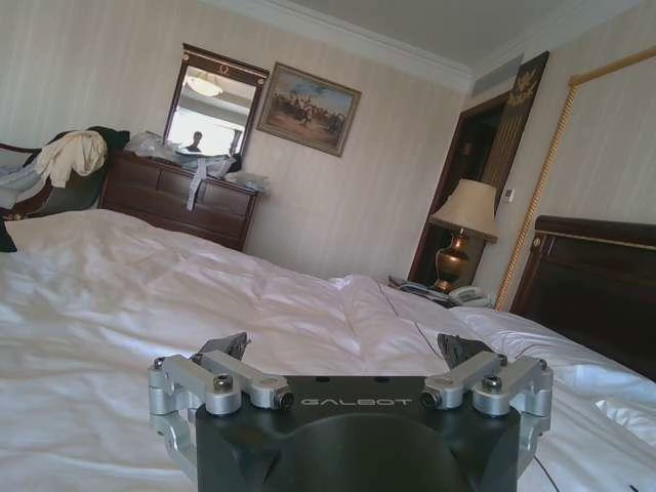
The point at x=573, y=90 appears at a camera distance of seven feet.
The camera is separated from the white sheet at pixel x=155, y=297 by three feet.
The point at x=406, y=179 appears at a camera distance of thirteen feet.
